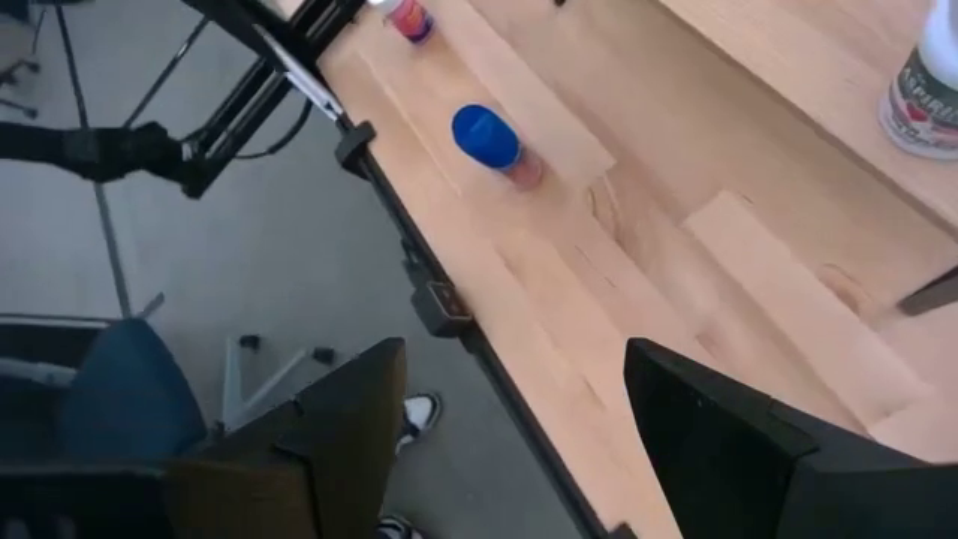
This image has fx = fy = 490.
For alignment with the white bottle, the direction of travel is right.
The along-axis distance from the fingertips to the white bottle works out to 10 cm.
